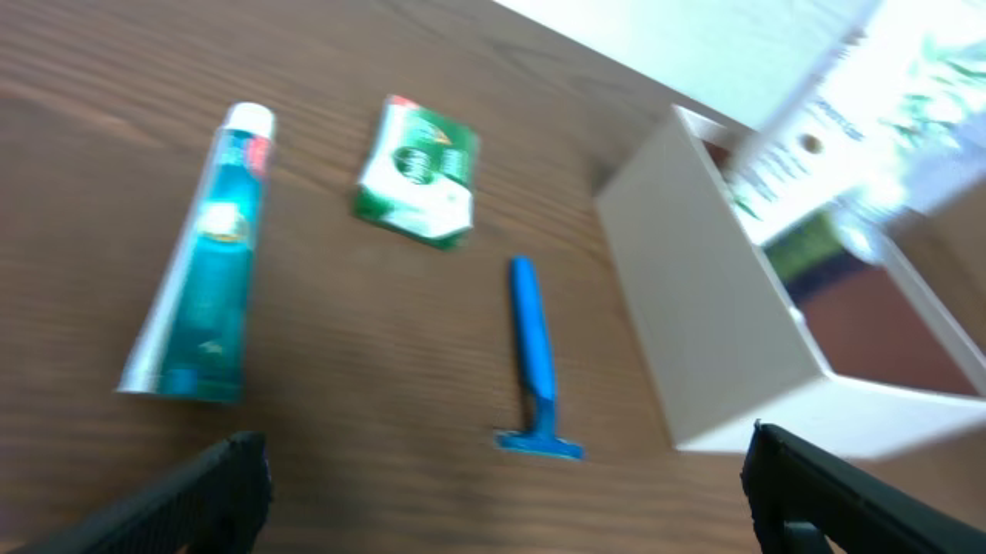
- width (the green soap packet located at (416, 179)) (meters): 0.056
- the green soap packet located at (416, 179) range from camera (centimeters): 25.5
